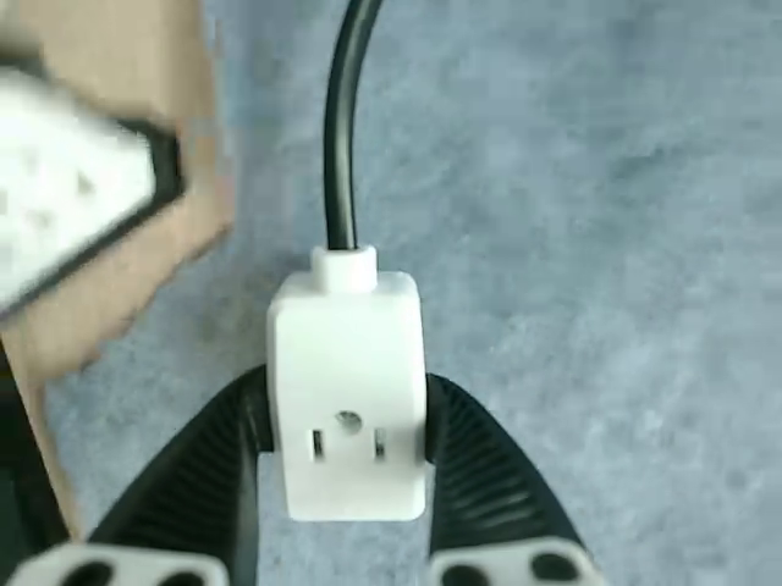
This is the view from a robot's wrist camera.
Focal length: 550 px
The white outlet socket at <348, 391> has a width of 32 mm.
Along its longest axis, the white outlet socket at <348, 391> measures 57 mm.
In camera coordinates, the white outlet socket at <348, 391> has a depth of 110 mm.
